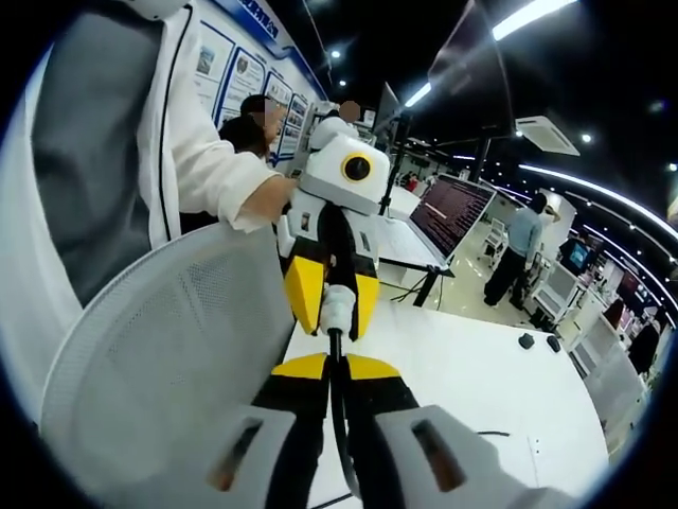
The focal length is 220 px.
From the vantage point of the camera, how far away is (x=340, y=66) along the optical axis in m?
2.771

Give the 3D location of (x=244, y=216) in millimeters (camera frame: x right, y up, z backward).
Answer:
(-126, 51, -274)

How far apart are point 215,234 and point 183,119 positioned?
190 mm

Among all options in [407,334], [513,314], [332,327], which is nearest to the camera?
[332,327]

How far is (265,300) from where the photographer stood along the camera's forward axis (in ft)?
1.192

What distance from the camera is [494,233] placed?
371.3cm

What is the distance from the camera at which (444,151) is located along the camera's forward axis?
4350 mm

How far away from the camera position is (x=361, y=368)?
9.5cm

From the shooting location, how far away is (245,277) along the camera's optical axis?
0.316m

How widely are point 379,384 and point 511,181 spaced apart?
20.786 ft

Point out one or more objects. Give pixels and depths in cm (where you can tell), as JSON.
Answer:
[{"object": "gland", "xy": [335, 310], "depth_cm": 12.5}, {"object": "cable", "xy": [335, 355]}]

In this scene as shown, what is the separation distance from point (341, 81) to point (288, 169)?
2.063m

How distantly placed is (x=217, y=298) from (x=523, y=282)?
368.4 cm

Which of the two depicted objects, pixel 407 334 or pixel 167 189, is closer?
pixel 167 189

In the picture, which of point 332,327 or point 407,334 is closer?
point 332,327

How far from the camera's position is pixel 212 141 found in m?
0.270

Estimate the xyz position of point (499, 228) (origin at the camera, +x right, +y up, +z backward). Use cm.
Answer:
(319.0, 52.9, -358.8)

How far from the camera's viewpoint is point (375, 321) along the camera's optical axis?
52.0cm
